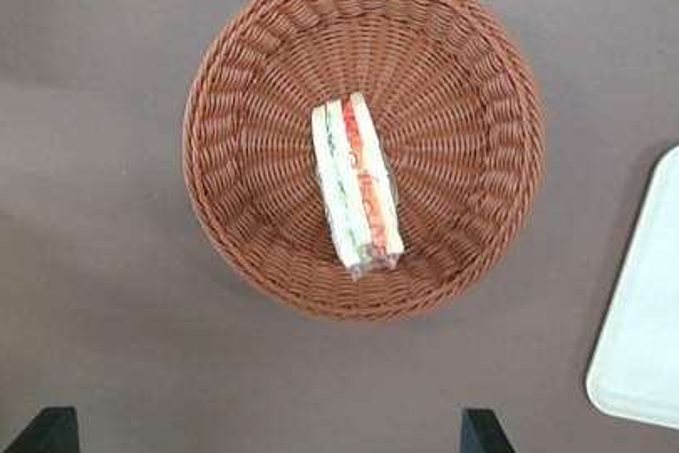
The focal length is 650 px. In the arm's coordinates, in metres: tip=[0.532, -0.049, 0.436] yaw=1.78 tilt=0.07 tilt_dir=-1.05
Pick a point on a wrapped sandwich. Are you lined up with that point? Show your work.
Wrapped sandwich: at (356, 183)
Spot straight below the gripper: (332, 194)
Gap right in the image ≈ 0.018 m
Gap up in the image ≈ 0.008 m
Image right, in the arm's axes = (cos(yaw), sin(yaw)) = (cos(1.78), sin(1.78)) = (-0.208, 0.978)
Image up, in the arm's axes = (-sin(yaw), cos(yaw)) = (-0.978, -0.208)
Move = gap right × image right + gap up × image up = 0.018 × (-0.208, 0.978) + 0.008 × (-0.978, -0.208) = (-0.012, 0.016) m
Goal = tip + move = (0.532, -0.049) + (-0.012, 0.016) = (0.520, -0.033) m
Length of the move = √((-0.012)² + 0.016²) = 0.02000 m
Lined up (within 0.02 m)? 0.02000 ≥ 0.02, so no
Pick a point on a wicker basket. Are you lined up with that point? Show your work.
Wicker basket: at (468, 118)
Spot straight below the gripper: (332, 194)
Gap right in the image ≈ 0.114 m
Gap up in the image ≈ 0.055 m
Image right, in the arm's axes = (cos(yaw), sin(yaw)) = (cos(1.78), sin(1.78)) = (-0.208, 0.978)
Image up, in the arm's axes = (-sin(yaw), cos(yaw)) = (-0.978, -0.208)
Move = gap right × image right + gap up × image up = 0.114 × (-0.208, 0.978) + 0.055 × (-0.978, -0.208) = (-0.078, 0.100) m
Goal = tip + move = (0.532, -0.049) + (-0.078, 0.100) = (0.454, 0.051) m
Length of the move = √((-0.078)² + 0.100²) = 0.127 m
Lined up (within 0.02 m)? 0.127 ≥ 0.02, so no
